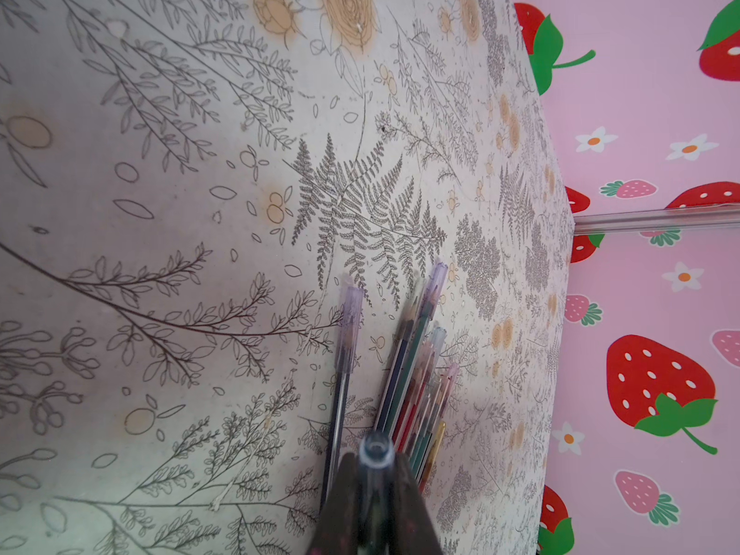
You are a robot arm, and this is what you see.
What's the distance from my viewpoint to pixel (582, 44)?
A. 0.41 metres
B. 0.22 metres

A

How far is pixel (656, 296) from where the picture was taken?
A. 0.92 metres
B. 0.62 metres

B

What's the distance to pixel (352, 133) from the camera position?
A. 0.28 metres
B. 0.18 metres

B

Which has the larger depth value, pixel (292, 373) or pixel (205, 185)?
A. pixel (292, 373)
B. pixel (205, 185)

A

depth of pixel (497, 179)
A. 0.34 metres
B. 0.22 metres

A

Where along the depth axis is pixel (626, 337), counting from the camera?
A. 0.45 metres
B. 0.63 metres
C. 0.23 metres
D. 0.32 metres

B

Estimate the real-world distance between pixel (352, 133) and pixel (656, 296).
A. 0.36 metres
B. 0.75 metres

B

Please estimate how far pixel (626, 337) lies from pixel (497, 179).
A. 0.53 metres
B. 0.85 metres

A

